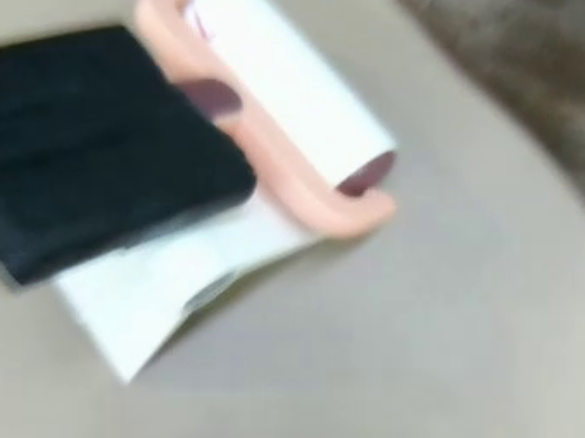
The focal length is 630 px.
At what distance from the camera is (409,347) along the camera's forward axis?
0.279 meters

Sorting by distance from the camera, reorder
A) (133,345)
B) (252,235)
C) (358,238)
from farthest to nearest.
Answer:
(358,238), (133,345), (252,235)

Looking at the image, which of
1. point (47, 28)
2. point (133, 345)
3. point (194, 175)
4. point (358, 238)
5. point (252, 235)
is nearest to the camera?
point (194, 175)

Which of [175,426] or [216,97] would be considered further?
[175,426]

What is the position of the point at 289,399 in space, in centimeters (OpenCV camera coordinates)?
(-0.1, 8.1, 27.5)

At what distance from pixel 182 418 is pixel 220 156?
0.135 m

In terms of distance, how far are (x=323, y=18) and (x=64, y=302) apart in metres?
0.194

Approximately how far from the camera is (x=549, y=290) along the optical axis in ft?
0.927

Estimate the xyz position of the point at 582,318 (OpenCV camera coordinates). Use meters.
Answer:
(0.141, 0.044, 0.279)

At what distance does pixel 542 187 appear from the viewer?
0.961ft

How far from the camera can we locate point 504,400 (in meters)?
0.272

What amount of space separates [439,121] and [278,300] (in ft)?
0.385

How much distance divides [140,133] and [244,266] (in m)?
0.062

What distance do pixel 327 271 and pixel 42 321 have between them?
0.459 feet

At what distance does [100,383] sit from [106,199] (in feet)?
0.468

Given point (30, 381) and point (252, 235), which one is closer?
point (252, 235)

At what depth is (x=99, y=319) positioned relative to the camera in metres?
0.274

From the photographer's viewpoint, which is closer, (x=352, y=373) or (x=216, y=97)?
(x=216, y=97)

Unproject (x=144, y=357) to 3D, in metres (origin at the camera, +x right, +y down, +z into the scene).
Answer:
(-0.065, 0.060, 0.264)

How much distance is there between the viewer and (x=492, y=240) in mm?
288

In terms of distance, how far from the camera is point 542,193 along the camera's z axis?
0.292m

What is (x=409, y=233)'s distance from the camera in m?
0.290

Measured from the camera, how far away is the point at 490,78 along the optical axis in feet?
0.966
